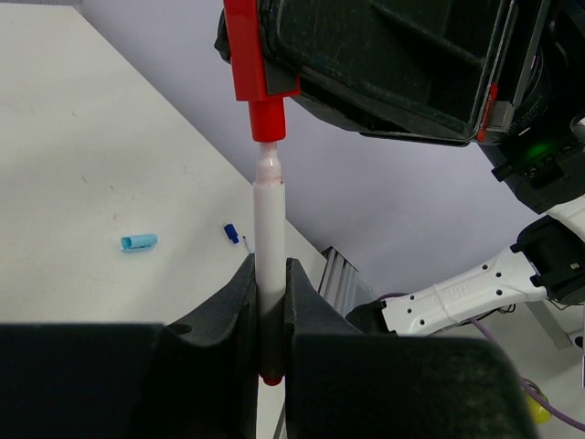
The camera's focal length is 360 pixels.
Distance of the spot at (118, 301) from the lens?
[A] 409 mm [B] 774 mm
[A] 409 mm
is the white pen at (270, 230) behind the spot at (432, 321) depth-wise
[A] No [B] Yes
[A] No
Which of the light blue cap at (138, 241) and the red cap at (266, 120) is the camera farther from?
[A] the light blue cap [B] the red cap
[A] the light blue cap
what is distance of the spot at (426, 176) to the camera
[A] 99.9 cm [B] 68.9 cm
[B] 68.9 cm
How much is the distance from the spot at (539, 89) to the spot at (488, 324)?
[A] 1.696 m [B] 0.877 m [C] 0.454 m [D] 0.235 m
[B] 0.877 m
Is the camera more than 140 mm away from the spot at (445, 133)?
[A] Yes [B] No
[B] No
